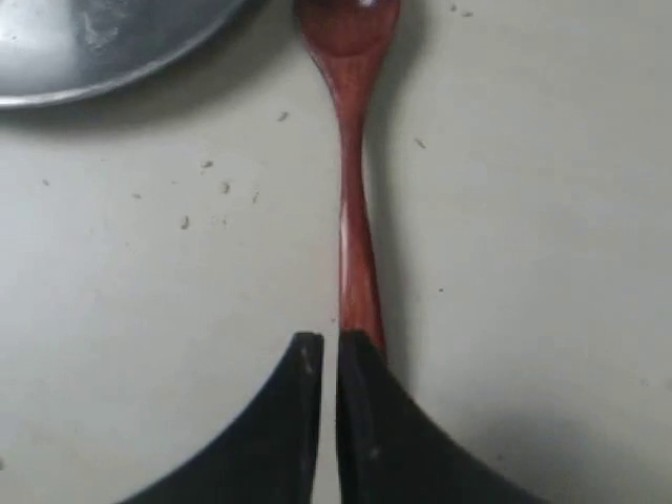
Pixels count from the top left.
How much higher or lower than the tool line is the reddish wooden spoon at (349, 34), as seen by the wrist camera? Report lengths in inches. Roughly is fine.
3 up
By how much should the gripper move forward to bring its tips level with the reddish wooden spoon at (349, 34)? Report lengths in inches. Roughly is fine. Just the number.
4
